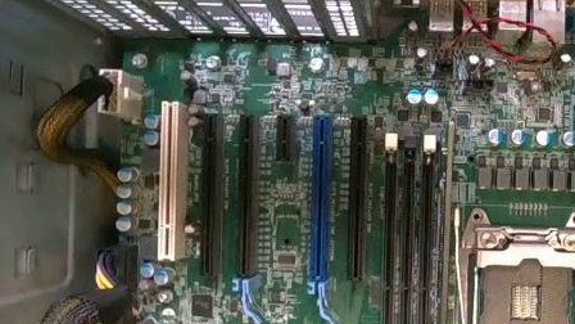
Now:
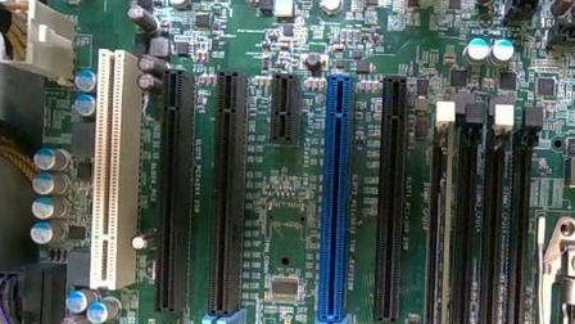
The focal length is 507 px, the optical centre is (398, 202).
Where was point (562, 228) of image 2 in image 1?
[475, 216]
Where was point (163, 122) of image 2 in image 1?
[204, 148]
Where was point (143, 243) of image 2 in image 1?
[192, 230]
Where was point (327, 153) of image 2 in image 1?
[315, 168]
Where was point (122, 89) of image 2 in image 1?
[177, 127]
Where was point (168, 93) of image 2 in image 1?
[207, 129]
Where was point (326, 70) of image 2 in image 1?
[313, 110]
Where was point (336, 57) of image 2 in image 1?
[320, 102]
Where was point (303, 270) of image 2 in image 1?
[299, 247]
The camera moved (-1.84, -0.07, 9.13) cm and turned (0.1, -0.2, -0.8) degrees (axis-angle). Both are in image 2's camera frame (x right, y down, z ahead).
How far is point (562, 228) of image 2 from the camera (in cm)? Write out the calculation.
Match in image 1: (475, 216)
Lens distortion: small
Without the rotation = (475, 216) rotated by (-0.1, 0.2, 0.8) degrees = (477, 218)
Parallax in x = 477 - 562 = -85 px
Pixels from centre = 477 - 398 = 79 px
Depth = (focal length * move right - pixels from centre * move ahead) / parallax = (507 * (-1.84) - 79 * 9.13) / (-85) = (-932.88 - 721.27) / (-85) = -1654.15 / (-85) = 19.5 cm
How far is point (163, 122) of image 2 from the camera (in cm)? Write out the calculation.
Match in image 1: (204, 148)
Lens distortion: small
Without the rotation = (204, 148) rotated by (-0.1, 0.2, 0.8) degrees = (207, 146)
Parallax in x = 207 - 163 = 44 px
Pixels from centre = 207 - 398 = -191 px
Depth = (focal length * move right - pixels from centre * move ahead) / parallax = (507 * (-1.84) - (-191) * 9.13) / 44 = (-932.88 - (-1743.83)) / 44 = 810.95 / 44 = 18.4 cm
